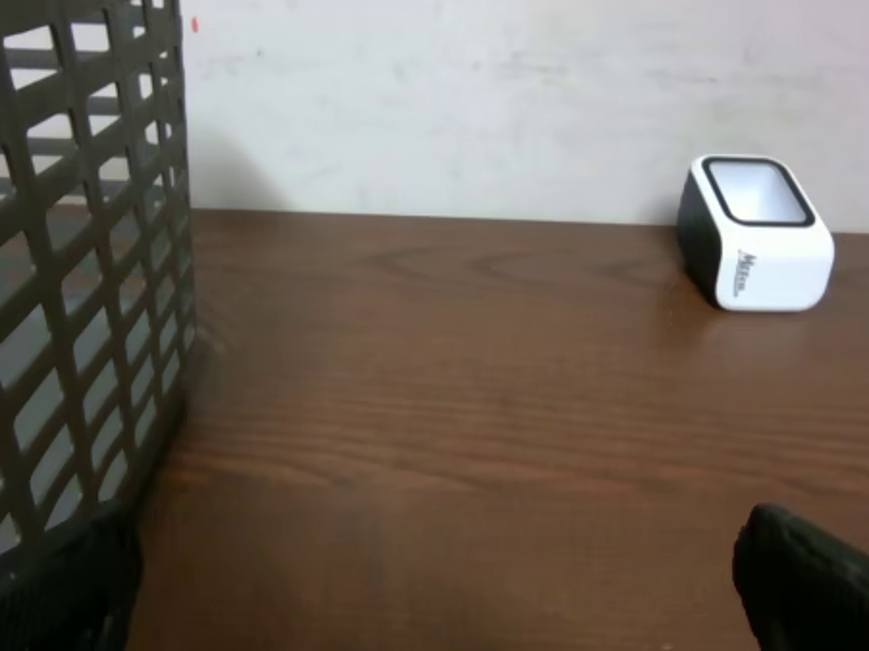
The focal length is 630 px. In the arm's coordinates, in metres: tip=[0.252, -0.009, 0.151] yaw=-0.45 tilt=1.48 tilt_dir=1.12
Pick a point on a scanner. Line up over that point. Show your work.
Scanner: at (756, 259)
Where the gripper would land: below the image
Error right in the image ≈ 0.243 m
Error up in the image ≈ 0.350 m
Image right, in the arm's axes = (cos(yaw), sin(yaw)) = (cos(-0.45), sin(-0.45)) = (0.900, -0.435)
Image up, in the arm's axes = (-sin(yaw), cos(yaw)) = (0.435, 0.900)
Move = error right × image right + error up × image up = 0.243 × (0.900, -0.435) + 0.350 × (0.435, 0.900) = (0.371, 0.209) m
Target = tip + move = (0.252, -0.009) + (0.371, 0.209) = (0.623, 0.200) m
Distance to move = √(0.371² + 0.209²) = 0.426 m
Lined up already (within 0.02 m)? 0.426 ≥ 0.02, so no
